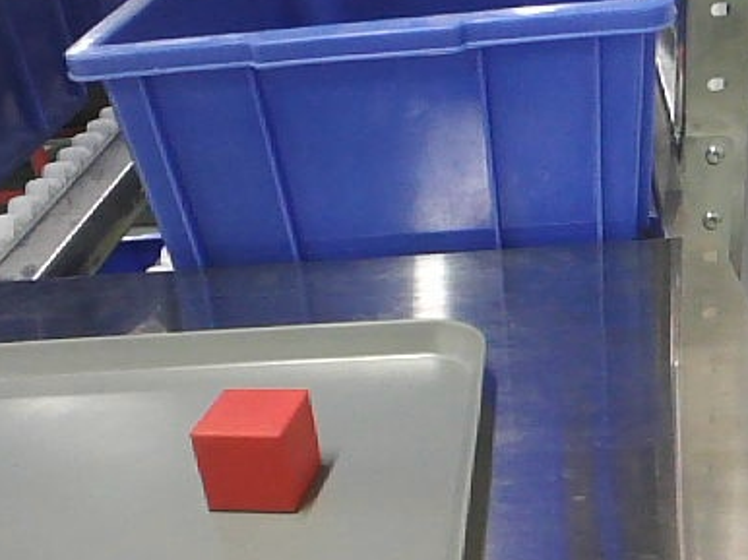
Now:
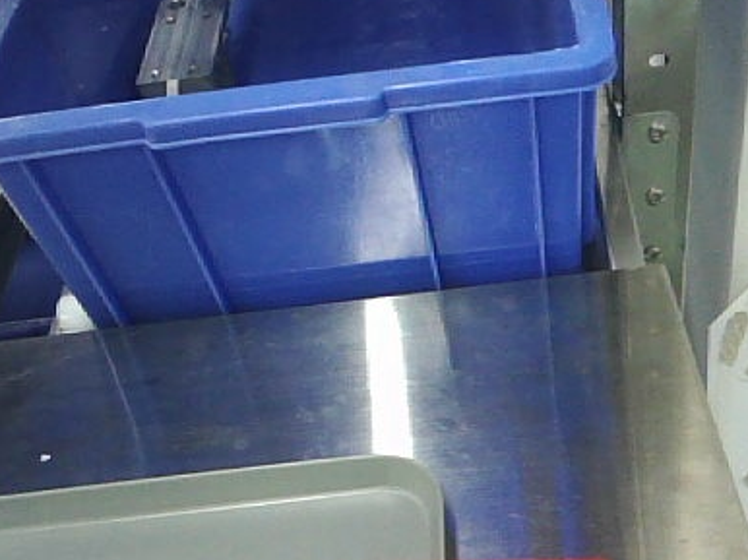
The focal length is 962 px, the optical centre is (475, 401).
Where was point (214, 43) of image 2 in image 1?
hidden
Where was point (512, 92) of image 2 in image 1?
[579, 29]
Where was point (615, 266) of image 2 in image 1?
[669, 236]
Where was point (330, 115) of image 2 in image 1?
[414, 43]
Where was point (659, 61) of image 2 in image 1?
[718, 85]
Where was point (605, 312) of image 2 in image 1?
[656, 257]
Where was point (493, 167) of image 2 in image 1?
[557, 118]
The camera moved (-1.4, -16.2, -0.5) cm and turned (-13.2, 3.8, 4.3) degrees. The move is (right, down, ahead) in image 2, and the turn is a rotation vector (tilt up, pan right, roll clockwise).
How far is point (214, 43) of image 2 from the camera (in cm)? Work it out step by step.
Same point in image 1: hidden, so can't triangulate
Estimated depth ≈ 72.5 cm
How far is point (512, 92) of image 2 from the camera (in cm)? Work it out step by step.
Same point in image 1: (579, 29)
Lens distortion: small
Without the rotation = (579, 29) rotated by (13.2, -3.8, -4.3) degrees = (483, -259)
Shift in y = -259 − 92 = -351 px
Pixels from centre = -259 − 401 = -660 px
Depth = (focal length × move down − pixels from centre × move ahead) ÷ shift = (962 × (-16.2) − (-660) × (-0.5)) ÷ (-351) = (-15584.4 − 330) ÷ (-351) = -15914.4 ÷ (-351) = 45.3 cm
